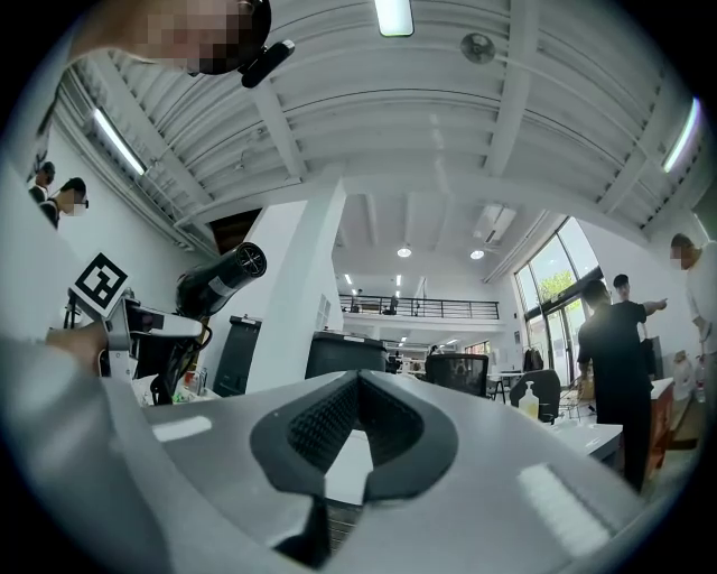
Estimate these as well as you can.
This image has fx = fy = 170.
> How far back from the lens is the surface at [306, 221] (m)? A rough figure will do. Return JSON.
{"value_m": 1.14}
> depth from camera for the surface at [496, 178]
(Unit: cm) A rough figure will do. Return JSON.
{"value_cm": 112}
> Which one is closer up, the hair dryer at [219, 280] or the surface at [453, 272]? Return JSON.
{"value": "hair dryer at [219, 280]"}
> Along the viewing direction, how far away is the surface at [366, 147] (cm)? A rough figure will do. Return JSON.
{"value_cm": 131}
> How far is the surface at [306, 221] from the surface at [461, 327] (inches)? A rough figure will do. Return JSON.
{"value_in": 275}
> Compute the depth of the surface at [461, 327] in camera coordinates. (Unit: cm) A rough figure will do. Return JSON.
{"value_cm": 607}
